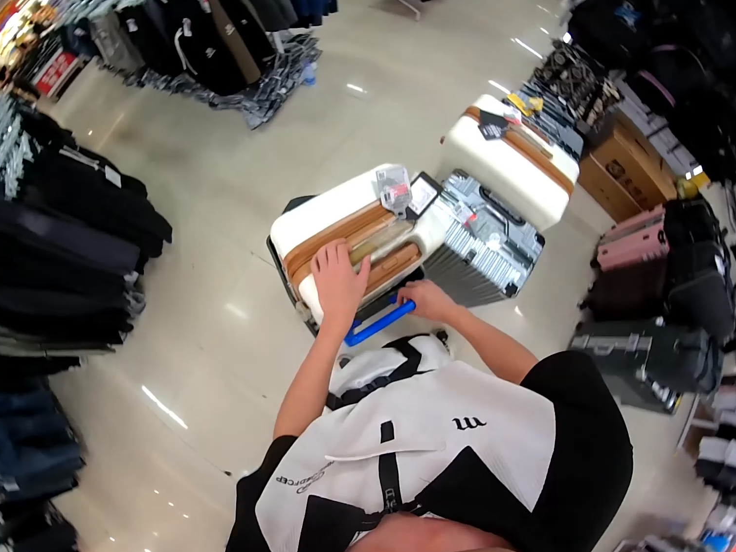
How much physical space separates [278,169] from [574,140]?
1.728m

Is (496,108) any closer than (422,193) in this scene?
No

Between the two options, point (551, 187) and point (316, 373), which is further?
point (551, 187)

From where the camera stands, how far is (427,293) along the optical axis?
0.661 metres

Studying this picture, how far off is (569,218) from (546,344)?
98.9cm

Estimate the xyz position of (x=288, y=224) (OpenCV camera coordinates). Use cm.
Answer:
(-17.1, -11.3, 62.8)

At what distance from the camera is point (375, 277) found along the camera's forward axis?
0.606m

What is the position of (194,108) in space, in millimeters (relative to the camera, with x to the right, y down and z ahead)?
(-1330, -1322, 1778)

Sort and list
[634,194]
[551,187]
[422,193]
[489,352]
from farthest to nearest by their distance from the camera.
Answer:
1. [634,194]
2. [551,187]
3. [422,193]
4. [489,352]

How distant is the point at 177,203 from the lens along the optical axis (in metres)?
1.687

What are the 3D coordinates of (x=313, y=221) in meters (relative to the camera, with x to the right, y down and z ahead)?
(-0.115, -0.116, 0.627)

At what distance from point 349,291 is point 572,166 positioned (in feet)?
3.367

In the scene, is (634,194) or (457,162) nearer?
(457,162)

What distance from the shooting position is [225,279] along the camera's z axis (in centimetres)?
162.5

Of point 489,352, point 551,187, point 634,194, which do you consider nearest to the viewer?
point 489,352

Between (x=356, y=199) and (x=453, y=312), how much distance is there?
31.7 centimetres

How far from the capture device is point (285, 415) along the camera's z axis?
1.384 ft

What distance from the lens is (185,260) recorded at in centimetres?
169.0

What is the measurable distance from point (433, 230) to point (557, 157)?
2.306 feet

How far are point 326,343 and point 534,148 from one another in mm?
984

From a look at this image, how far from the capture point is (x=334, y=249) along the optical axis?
0.557m

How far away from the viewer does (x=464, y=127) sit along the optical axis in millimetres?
922

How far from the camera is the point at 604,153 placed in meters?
1.470
